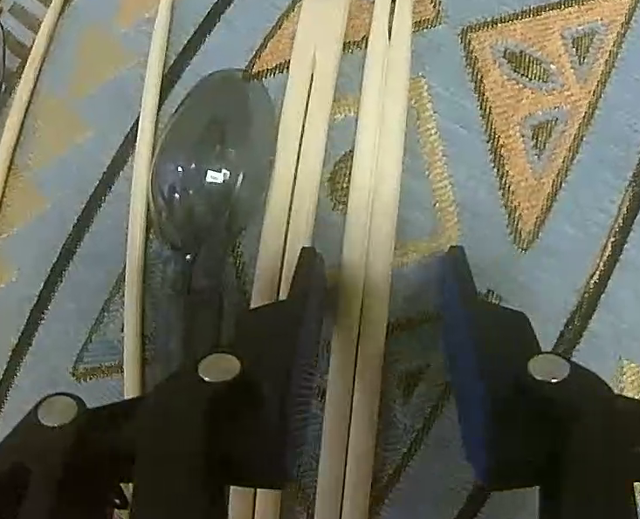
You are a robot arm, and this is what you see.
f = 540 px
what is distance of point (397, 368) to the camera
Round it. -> roughly 5 inches
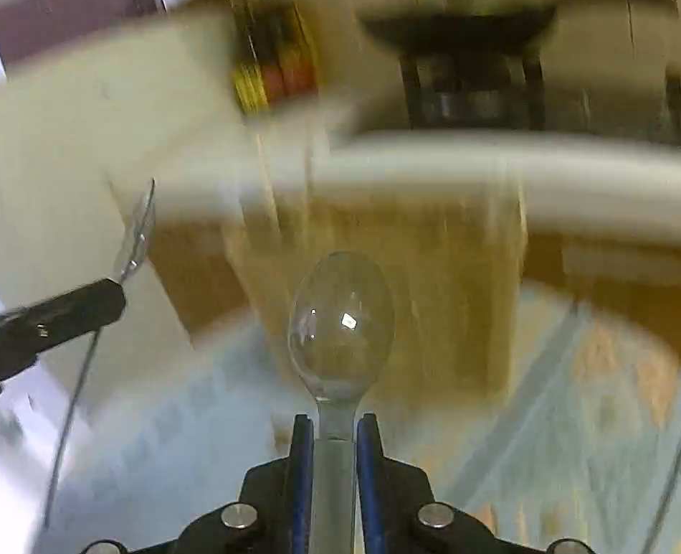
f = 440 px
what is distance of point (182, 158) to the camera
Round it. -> roughly 28 inches
